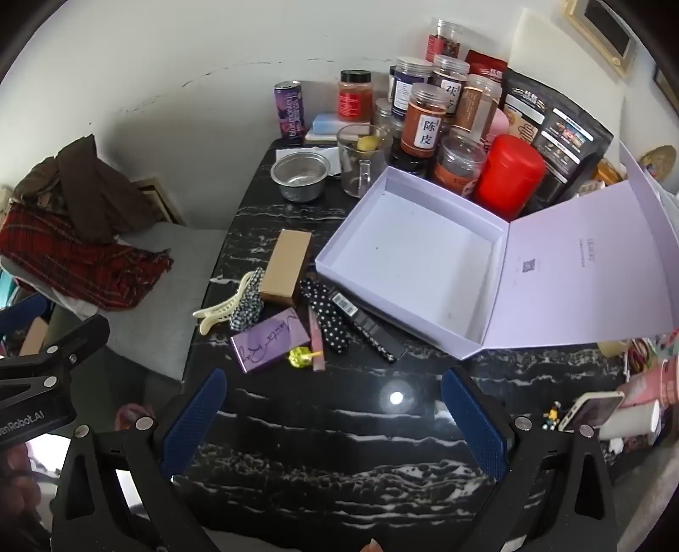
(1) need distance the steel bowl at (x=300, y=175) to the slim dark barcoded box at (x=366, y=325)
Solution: 30.5 cm
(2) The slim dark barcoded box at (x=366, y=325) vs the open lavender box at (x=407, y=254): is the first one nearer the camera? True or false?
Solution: true
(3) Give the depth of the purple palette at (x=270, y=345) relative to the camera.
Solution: 30.4 cm
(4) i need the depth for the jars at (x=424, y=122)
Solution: 31.0 cm
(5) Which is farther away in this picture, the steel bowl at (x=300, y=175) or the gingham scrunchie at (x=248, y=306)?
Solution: the steel bowl
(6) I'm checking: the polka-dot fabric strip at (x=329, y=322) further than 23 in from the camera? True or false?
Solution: false
